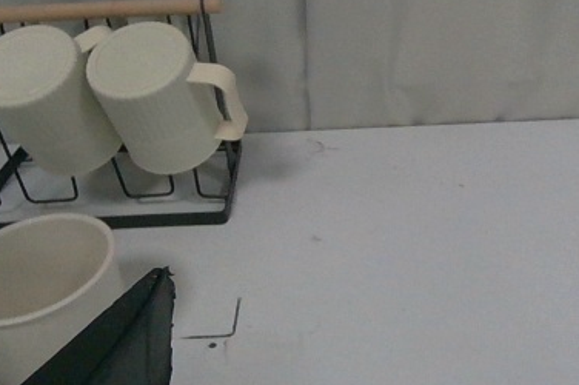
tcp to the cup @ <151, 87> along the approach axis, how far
Close to 30.4 cm.
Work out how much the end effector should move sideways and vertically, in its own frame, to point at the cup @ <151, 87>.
Move the gripper 14.5 cm to the left and 11.3 cm down.
